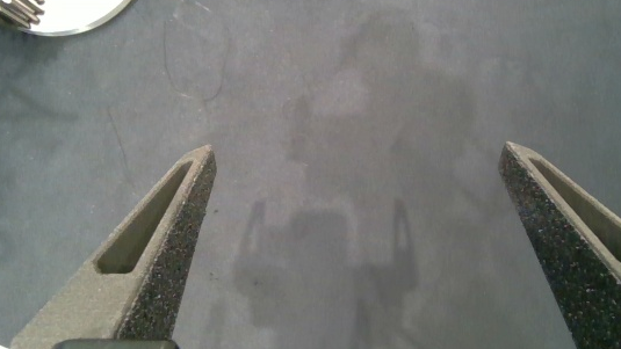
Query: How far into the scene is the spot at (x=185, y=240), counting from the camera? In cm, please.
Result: Looking through the camera, the spot at (x=185, y=240) is about 9.9 cm away.
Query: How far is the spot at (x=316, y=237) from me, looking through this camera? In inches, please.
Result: Measured from the camera, the spot at (x=316, y=237) is 10.8 in away.
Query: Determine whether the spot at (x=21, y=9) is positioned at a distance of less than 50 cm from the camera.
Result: yes
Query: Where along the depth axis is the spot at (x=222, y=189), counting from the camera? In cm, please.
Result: Seen from the camera, the spot at (x=222, y=189) lies at a depth of 27.8 cm.
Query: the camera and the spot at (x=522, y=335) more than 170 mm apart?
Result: yes
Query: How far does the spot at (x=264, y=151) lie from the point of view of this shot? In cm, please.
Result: The spot at (x=264, y=151) has a depth from the camera of 28.0 cm.
